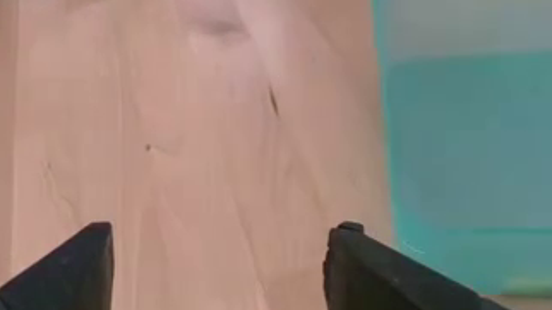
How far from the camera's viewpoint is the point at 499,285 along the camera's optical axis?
0.892 ft

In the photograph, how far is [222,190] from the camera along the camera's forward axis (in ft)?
1.097

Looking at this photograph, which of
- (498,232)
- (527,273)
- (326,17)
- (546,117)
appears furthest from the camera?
(326,17)

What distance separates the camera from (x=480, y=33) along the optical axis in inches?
14.72

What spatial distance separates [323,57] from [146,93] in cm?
12.7

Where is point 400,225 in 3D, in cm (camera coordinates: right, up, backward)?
(5.2, -3.0, -25.2)

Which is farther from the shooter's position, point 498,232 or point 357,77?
point 357,77

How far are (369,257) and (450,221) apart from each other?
0.229 m

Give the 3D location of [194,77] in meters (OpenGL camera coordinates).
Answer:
(-0.060, 0.056, -0.401)

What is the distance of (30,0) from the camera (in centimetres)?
49.9

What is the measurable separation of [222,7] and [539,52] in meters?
0.223

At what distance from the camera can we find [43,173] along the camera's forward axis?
35.8cm

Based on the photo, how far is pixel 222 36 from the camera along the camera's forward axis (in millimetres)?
426

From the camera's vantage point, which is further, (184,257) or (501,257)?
(184,257)

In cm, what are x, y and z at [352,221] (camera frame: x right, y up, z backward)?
(3.9, -3.6, -31.3)

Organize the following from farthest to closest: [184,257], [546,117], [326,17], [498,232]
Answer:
[326,17]
[546,117]
[184,257]
[498,232]

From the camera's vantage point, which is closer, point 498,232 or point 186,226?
point 498,232

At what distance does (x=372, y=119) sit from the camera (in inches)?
14.12

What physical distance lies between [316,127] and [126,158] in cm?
12.4

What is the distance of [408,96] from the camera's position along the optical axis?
1.205ft

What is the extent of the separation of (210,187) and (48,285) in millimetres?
264

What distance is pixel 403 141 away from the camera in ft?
1.134

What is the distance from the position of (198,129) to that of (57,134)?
10.5cm
